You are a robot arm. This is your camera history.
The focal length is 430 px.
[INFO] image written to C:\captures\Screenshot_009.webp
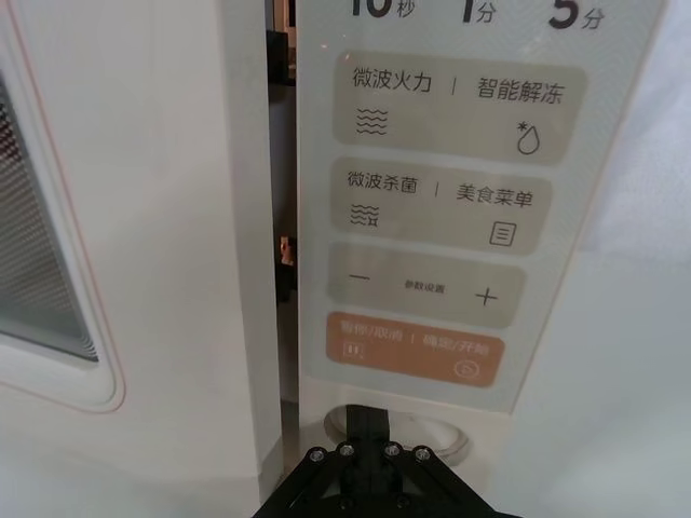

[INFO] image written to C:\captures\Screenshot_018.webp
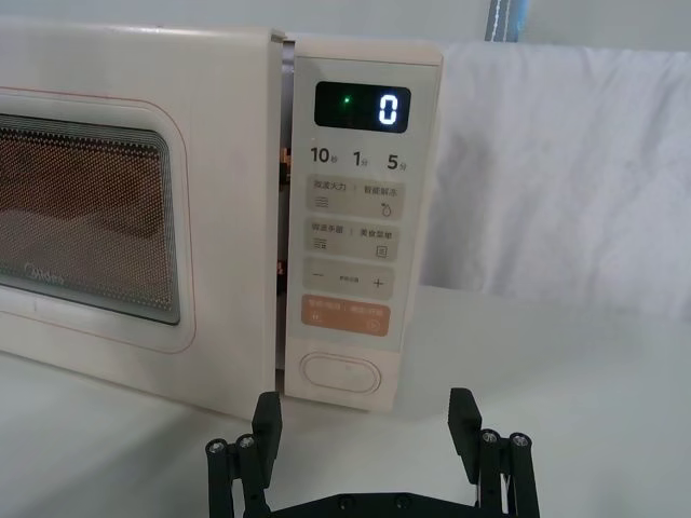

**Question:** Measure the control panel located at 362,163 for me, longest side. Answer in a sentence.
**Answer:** I make the control panel located at 362,163 about 0.234 meters.

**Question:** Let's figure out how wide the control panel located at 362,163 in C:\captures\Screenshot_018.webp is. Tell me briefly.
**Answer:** Something like 0.084 meters.

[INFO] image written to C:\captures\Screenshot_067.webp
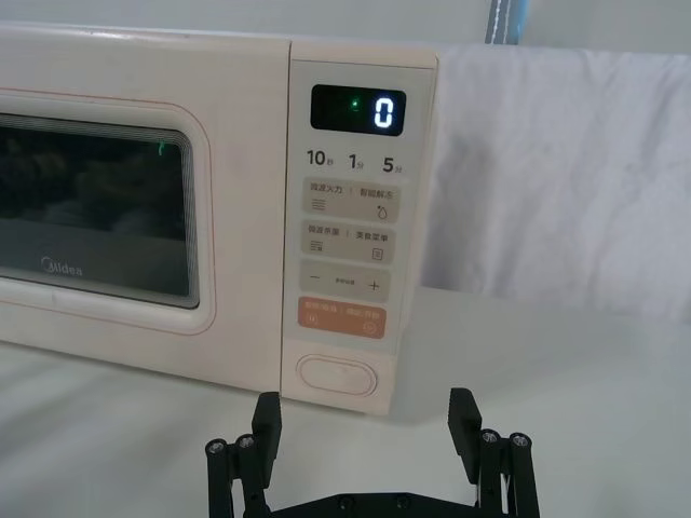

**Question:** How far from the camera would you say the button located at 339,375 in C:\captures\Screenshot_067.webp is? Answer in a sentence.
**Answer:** Its depth is about 0.295 meters.

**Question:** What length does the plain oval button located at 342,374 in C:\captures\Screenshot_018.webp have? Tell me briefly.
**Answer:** Probably 0.056 meters.

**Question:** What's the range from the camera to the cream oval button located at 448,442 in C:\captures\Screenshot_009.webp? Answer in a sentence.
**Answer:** The depth is 0.164 meters.

